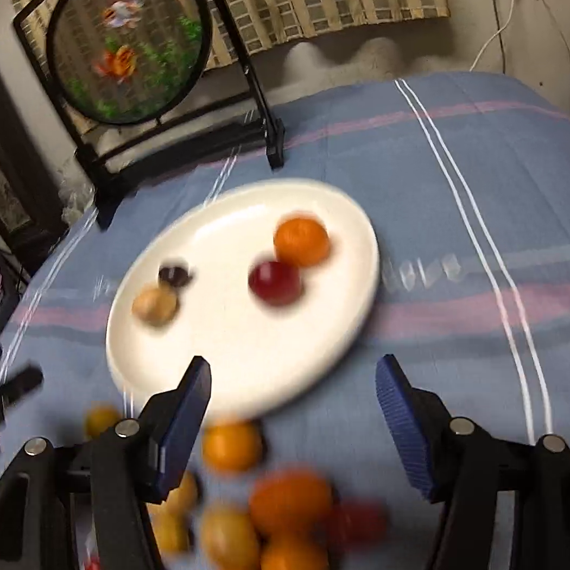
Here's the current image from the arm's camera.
Across the image, toward the orange fruit located at <301, 241>, which way does the black stand located at <129, 40> need to go? Left or right?
(A) left (B) right
Answer:
B
Direction in the image for moving the white plate located at <246, 352> to the orange fruit located at <301, 241>? Select up or down.
(A) down (B) up
Answer:
B
Which vertical direction in the frame gets the orange fruit located at <301, 241> over to the black stand located at <129, 40>?
(A) down (B) up
Answer:
B
Is the orange fruit located at <301, 241> thinner than 0.03 meters across?
(A) Yes (B) No
Answer:
B
The white plate located at <246, 352> is where the black stand located at <129, 40> has to end up. Which way does it move, left or right?
(A) right (B) left
Answer:
A
